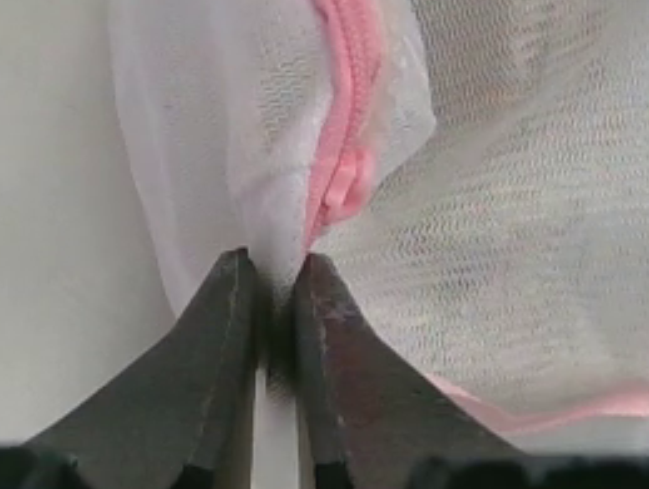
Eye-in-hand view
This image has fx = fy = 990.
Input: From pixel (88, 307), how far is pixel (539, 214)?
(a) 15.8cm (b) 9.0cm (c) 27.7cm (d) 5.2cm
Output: a
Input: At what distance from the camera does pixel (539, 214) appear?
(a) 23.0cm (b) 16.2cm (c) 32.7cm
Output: b
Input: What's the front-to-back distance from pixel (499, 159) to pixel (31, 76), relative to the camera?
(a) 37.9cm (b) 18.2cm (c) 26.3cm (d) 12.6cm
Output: d
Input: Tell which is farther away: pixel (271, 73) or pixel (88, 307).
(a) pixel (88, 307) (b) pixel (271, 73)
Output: a
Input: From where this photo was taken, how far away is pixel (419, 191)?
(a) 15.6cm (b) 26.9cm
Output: a
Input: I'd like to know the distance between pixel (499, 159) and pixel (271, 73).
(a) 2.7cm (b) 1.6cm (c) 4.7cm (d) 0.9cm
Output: c
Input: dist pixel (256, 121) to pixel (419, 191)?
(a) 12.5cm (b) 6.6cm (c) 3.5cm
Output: c
